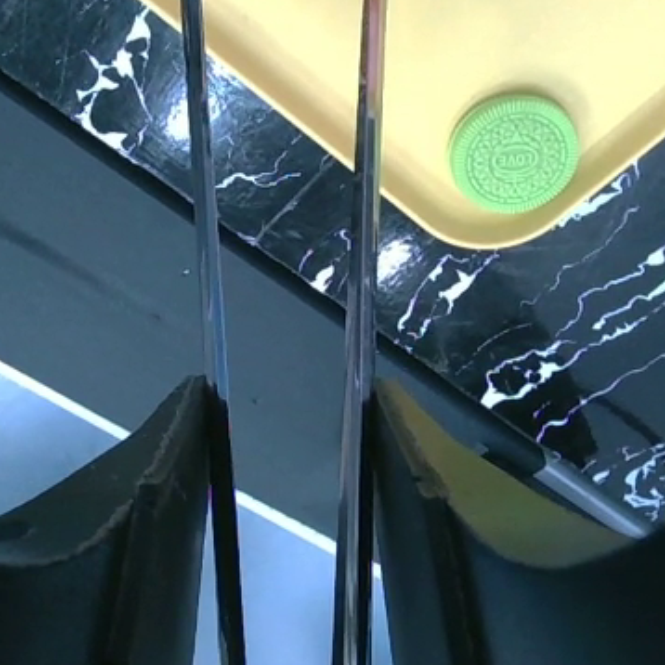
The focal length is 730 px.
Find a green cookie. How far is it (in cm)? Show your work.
Pixel: (511, 155)
Edges: (452, 172), (576, 131)
Span in pixels = √((576 − 452)² + (172 − 131)²) = 131 px
Actual span ≈ 4.4 cm
Distance = focal length × actual span ÷ span in pixels = 730 × 4.4 ÷ 131 = 24.5 cm
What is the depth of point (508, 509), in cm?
8.0
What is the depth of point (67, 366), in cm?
34.0
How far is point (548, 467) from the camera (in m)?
0.368
